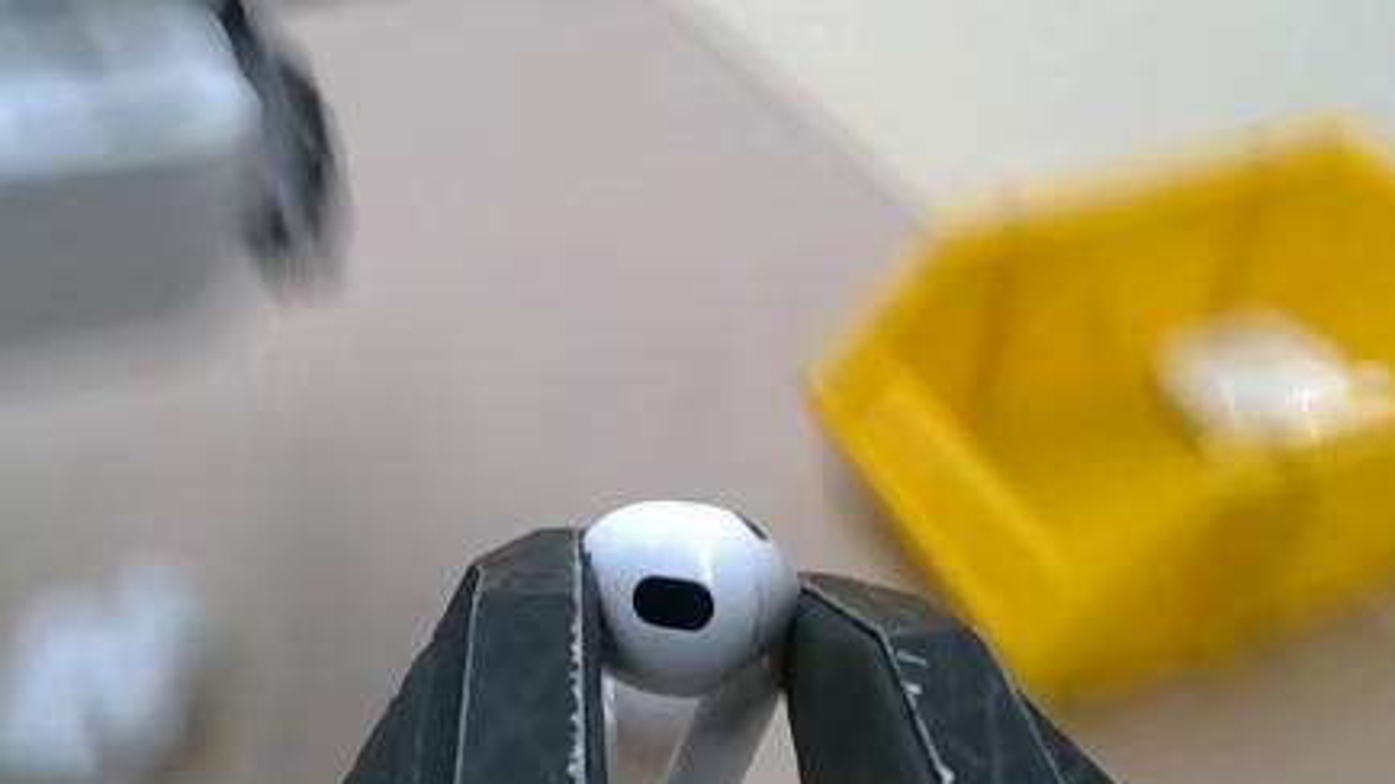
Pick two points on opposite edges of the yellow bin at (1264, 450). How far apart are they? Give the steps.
True size ≈ 12.6 cm
Endpoints: (1159, 171), (1323, 607)
Size in pixels = √((1323 − 1159)² + (607 − 171)²) = 466 px
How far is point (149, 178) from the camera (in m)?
0.110
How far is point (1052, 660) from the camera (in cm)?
27.9
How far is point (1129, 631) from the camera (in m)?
0.281
